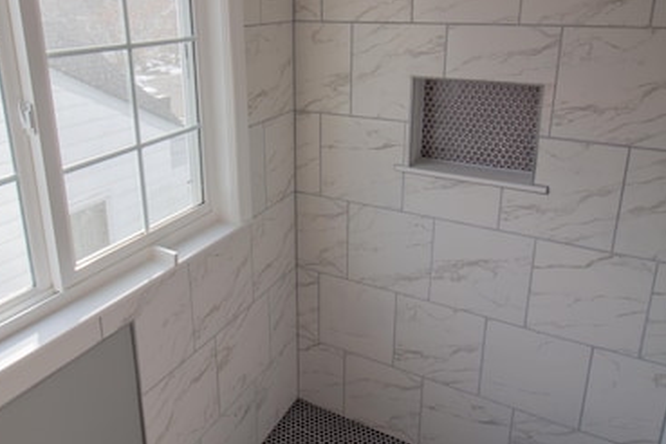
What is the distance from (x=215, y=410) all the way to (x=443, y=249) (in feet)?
3.27

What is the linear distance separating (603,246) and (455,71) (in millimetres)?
725

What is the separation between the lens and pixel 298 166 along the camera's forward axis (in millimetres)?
2282

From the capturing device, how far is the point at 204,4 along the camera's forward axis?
1720 millimetres

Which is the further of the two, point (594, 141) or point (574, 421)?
point (574, 421)

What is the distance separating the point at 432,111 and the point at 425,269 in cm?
59

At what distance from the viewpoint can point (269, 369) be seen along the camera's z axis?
95.3 inches

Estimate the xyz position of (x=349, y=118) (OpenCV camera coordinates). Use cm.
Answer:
(6, -39, 212)

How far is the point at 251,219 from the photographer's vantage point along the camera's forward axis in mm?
2051

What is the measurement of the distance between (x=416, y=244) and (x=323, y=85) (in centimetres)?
68

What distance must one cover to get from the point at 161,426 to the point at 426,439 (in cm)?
117

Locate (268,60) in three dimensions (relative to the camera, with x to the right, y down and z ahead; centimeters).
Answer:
(-23, -57, 195)

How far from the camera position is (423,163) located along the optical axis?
214cm

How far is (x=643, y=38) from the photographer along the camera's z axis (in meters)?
1.65

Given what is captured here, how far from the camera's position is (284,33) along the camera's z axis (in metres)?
2.02

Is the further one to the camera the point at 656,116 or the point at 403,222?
the point at 403,222

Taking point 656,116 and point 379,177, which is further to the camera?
point 379,177

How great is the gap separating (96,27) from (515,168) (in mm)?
1431

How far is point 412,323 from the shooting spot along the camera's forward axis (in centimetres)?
232

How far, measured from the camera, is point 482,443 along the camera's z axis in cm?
237

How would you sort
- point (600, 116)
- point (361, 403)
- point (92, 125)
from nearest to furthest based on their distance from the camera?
point (92, 125)
point (600, 116)
point (361, 403)

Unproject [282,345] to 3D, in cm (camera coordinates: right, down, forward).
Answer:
(-22, 52, 249)

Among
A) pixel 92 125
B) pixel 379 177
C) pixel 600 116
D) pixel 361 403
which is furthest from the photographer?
pixel 361 403
